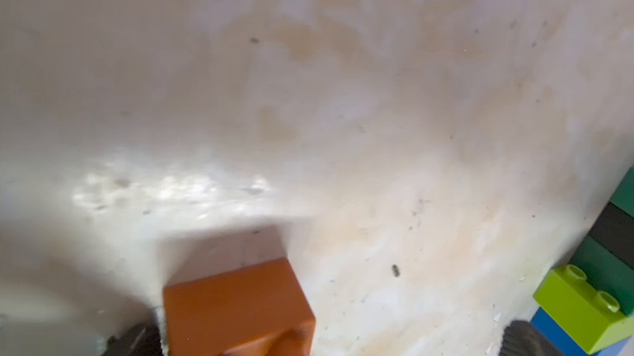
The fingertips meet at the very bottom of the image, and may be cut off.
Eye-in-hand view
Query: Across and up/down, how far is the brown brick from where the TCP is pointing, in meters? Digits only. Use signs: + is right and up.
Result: -0.019, 0.011
